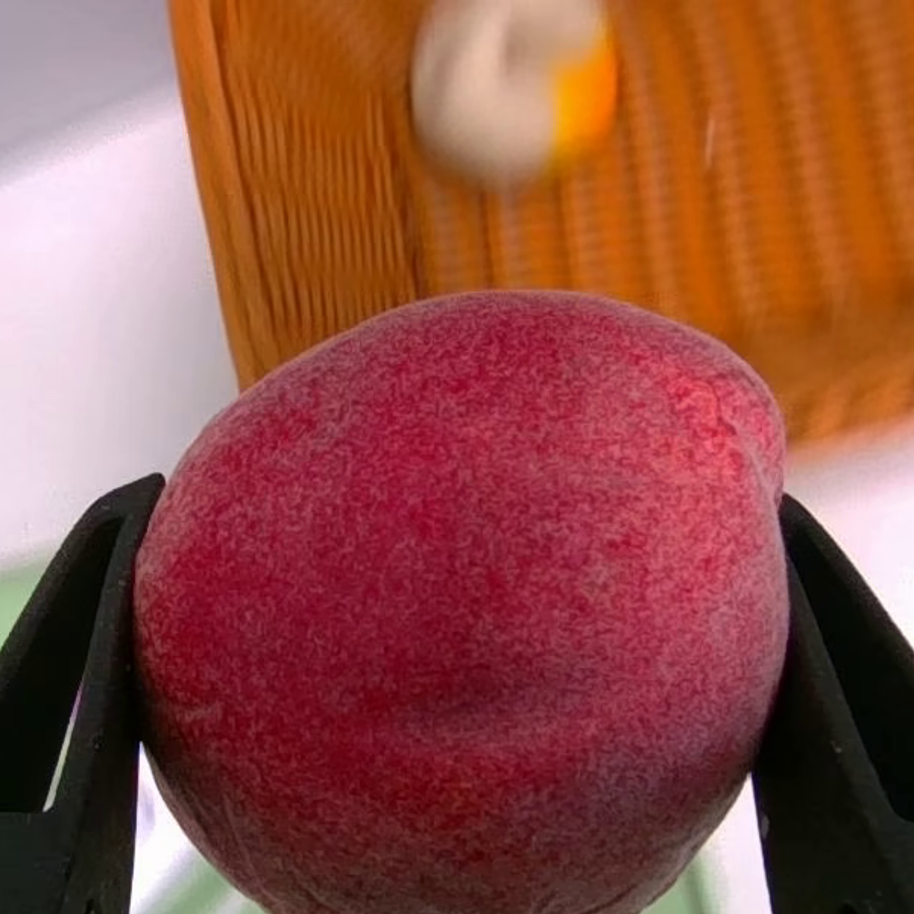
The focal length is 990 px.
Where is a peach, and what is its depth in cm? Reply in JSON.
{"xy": [465, 621], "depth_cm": 8.3}
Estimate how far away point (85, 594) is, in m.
0.10
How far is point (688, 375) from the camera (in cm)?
9.4
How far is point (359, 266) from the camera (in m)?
0.31
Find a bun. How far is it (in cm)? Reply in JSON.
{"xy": [510, 75], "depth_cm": 28.2}
